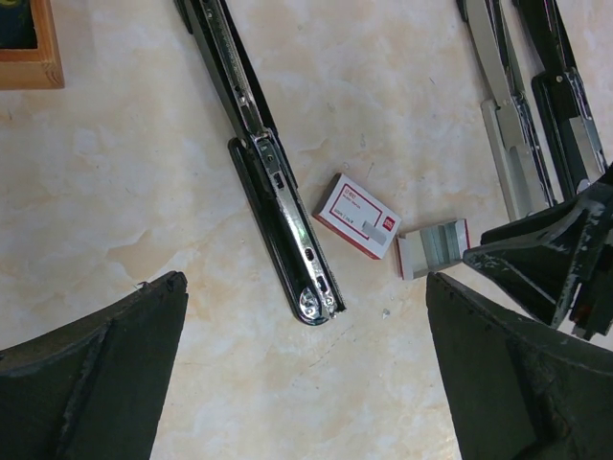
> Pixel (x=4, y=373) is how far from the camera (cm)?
approx. 6.3 cm
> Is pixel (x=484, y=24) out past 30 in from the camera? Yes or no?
no
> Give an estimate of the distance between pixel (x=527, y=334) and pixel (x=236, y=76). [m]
approx. 0.233 m
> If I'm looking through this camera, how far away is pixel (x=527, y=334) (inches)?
approx. 3.6 in
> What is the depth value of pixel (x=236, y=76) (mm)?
approx. 265 mm
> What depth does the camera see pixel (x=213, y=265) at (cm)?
approx. 29.0 cm
